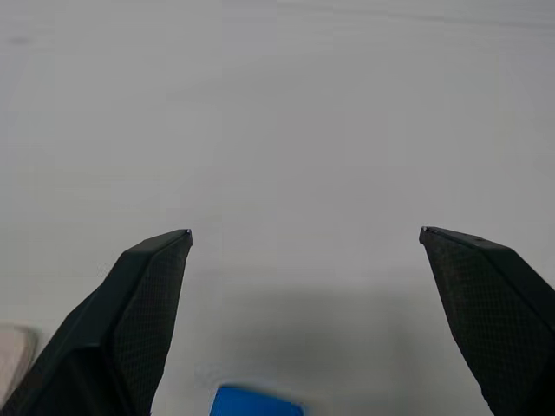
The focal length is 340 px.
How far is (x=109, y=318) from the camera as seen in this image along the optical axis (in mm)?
59

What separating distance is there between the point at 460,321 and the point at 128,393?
74mm

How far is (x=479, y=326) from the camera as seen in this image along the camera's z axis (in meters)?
0.074

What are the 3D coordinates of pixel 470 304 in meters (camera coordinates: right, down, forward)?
(0.045, 0.022, 0.077)

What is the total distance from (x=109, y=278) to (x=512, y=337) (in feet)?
0.256

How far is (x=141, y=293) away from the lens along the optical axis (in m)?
0.067

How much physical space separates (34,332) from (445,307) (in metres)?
0.160

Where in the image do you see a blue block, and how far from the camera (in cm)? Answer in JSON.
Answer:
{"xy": [257, 403], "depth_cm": 12.3}

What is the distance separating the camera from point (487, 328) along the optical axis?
71mm

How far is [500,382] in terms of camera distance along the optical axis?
67 mm

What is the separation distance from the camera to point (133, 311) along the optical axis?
6.3cm

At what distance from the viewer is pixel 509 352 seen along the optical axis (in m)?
0.065

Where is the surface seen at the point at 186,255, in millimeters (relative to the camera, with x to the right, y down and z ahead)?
(-25, 14, 100)

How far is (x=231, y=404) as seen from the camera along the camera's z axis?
4.76 inches
